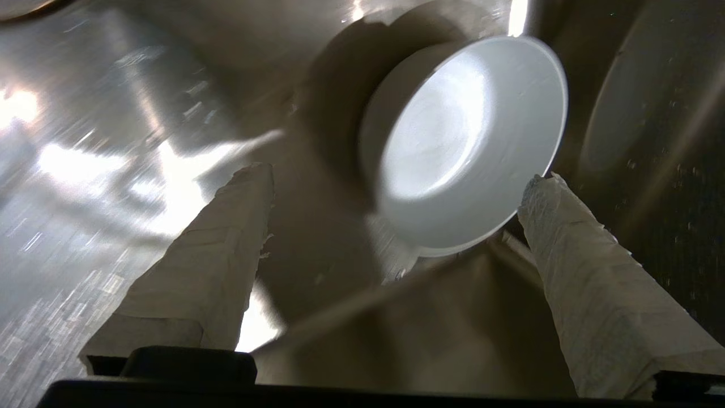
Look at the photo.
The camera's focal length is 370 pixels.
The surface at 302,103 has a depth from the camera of 19.8 cm.
